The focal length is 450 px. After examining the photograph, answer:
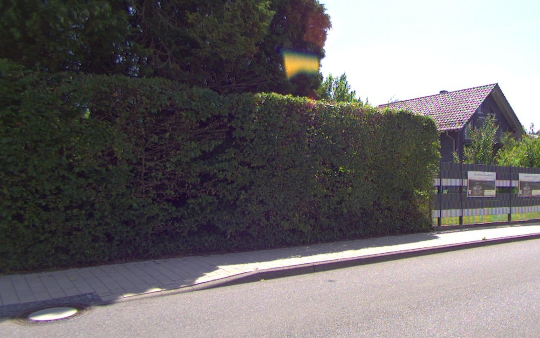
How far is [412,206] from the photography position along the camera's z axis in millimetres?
10838

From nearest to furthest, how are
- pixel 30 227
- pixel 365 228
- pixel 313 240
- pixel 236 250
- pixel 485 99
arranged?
pixel 30 227 → pixel 236 250 → pixel 313 240 → pixel 365 228 → pixel 485 99

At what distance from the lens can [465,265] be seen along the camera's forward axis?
7.19 meters

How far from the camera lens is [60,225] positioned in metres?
6.59

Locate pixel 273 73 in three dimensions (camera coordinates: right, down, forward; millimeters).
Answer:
(83, -1944, 9506)

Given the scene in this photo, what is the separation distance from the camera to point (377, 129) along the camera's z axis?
982cm

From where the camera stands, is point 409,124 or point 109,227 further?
point 409,124

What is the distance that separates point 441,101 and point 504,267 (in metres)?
33.7

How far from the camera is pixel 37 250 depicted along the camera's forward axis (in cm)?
651

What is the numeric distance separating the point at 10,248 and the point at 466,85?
38.5m

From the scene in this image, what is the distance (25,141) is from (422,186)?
8.65 metres

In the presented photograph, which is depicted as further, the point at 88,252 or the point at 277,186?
the point at 277,186

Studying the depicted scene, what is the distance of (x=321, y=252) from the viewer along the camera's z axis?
7.55 m

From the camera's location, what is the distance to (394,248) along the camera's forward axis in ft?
26.4

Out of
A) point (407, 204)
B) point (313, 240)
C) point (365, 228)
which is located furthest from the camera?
point (407, 204)

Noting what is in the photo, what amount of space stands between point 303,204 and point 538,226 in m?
6.80

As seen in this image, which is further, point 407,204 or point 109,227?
point 407,204

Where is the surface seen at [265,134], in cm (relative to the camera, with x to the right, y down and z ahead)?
(-7, -60, 823)

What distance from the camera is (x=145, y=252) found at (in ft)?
24.0

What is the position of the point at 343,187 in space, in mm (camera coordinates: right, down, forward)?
(1586, 378, 9428)

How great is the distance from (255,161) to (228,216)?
1067 millimetres

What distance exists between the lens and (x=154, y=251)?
743cm

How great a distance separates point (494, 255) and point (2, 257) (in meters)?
7.96
